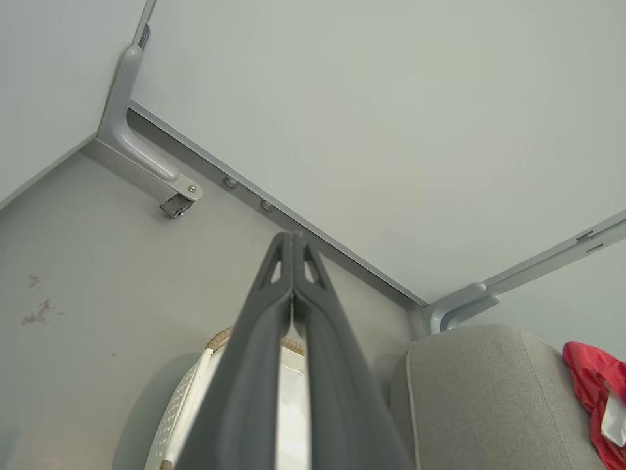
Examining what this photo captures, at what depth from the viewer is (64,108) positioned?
0.366 meters

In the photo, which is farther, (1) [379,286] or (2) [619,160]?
(1) [379,286]

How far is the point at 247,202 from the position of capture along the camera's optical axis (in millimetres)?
804

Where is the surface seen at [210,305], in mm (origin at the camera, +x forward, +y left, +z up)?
(580, 190, -132)

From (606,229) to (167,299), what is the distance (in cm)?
93.8

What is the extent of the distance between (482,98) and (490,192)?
21.2 centimetres

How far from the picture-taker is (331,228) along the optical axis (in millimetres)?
798

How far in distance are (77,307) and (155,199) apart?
0.261 meters

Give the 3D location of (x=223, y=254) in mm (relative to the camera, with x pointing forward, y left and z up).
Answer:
(661, 190, -42)

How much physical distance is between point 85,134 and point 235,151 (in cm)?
28.4

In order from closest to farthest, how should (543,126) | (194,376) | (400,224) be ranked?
(194,376)
(543,126)
(400,224)

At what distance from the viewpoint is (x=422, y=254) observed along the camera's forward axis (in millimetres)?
829

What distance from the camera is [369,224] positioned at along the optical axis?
776 mm

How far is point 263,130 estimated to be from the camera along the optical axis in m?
0.632

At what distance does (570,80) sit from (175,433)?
0.755 m

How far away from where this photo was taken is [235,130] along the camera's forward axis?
2.085ft

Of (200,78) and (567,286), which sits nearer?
(200,78)

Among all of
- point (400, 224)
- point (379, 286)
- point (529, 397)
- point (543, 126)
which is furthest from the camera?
point (379, 286)

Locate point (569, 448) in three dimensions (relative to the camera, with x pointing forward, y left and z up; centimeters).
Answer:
(44.9, -35.1, -29.2)

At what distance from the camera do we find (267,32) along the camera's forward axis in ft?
1.680

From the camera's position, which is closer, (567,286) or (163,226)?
(163,226)

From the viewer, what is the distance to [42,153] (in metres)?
0.379

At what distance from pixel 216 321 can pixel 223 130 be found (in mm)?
384
